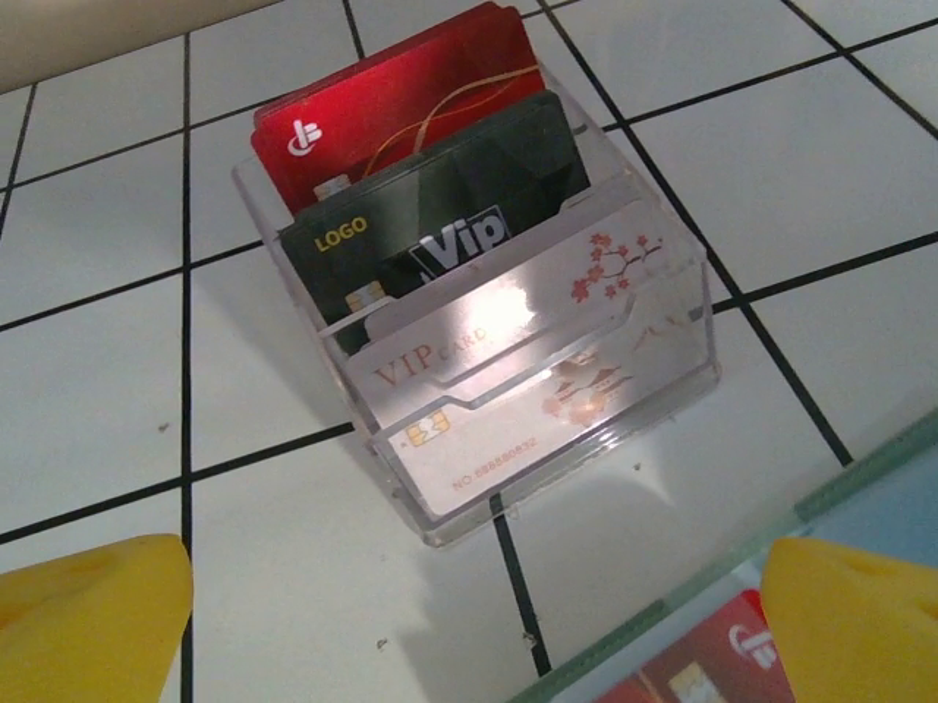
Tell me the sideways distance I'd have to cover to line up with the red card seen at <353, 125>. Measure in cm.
From here, 3.5 centimeters left.

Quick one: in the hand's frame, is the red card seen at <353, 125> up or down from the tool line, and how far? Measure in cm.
The gripper's vertical error to the red card seen at <353, 125>, expressed in its own frame, is 5.7 centimeters up.

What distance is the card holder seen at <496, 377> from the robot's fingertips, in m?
The card holder seen at <496, 377> is 0.071 meters away.

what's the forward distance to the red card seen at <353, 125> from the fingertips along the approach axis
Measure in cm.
11.4 centimeters ahead.

